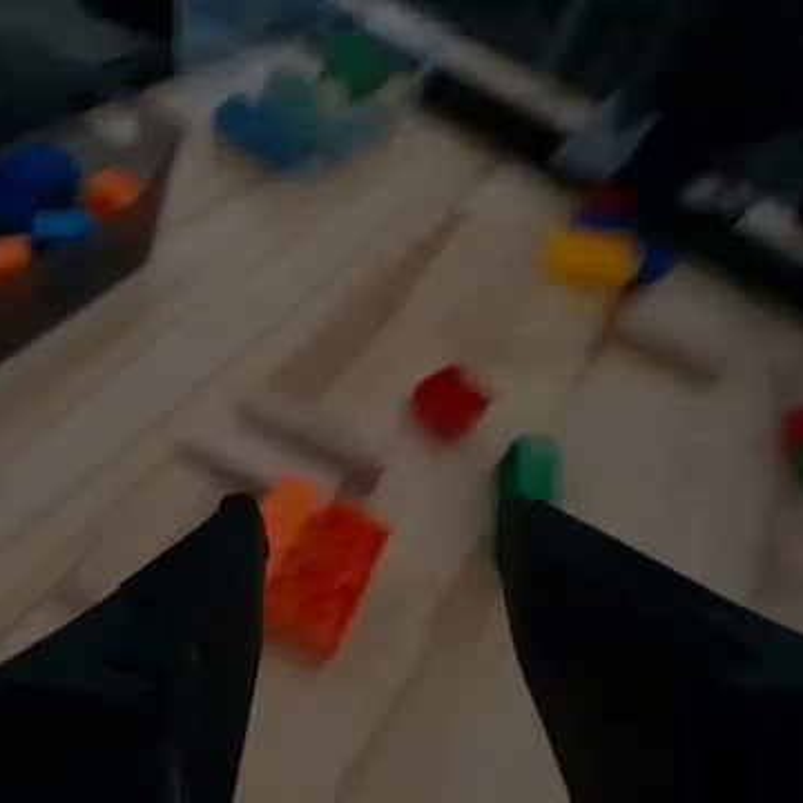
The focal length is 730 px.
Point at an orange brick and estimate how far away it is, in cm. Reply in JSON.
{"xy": [320, 583], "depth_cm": 29.8}
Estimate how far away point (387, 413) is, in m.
0.402
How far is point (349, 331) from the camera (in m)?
0.438
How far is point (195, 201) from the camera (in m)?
0.482
